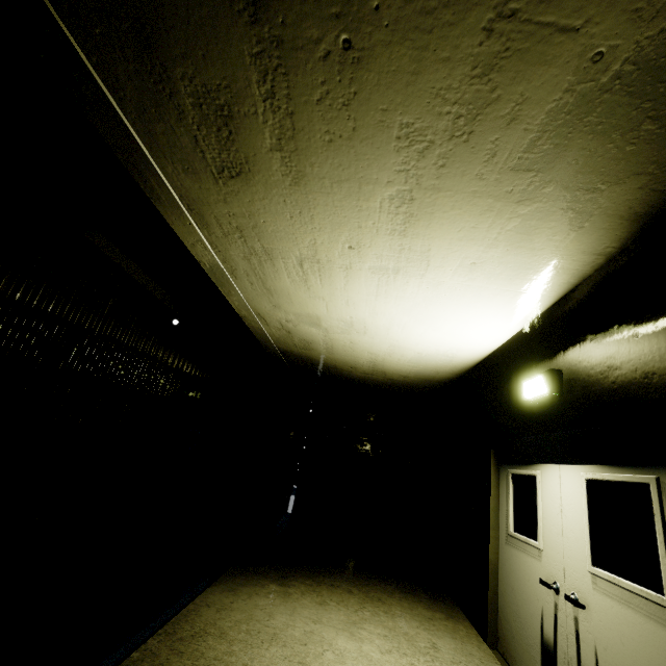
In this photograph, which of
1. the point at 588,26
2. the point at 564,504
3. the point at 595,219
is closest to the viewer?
the point at 588,26

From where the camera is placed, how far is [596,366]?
295 centimetres

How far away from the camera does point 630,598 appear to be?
7.83ft

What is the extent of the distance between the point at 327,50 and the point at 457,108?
0.68 meters

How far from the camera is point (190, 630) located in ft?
10.5

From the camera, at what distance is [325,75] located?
5.35 ft

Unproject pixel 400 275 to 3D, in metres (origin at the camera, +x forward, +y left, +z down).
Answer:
(3.16, -0.64, -0.55)

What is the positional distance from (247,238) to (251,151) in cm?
102

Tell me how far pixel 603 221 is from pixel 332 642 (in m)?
4.52

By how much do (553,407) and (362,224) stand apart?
2.81 meters

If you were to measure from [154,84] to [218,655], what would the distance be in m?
4.33

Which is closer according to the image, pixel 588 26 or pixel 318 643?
pixel 588 26

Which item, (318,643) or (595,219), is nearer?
(595,219)

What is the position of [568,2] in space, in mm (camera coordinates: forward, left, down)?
(1233, -873, -1224)

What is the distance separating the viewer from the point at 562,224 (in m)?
2.21

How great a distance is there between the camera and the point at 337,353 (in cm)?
586

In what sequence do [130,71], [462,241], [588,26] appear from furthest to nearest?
[462,241] > [130,71] > [588,26]

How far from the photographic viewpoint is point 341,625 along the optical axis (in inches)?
152

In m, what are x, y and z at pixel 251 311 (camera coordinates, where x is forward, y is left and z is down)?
(4.75, 1.17, -0.30)

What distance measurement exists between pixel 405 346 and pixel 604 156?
3.36 metres

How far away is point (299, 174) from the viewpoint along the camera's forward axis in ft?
7.36

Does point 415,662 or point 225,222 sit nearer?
point 225,222

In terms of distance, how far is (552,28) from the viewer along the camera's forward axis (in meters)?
1.31
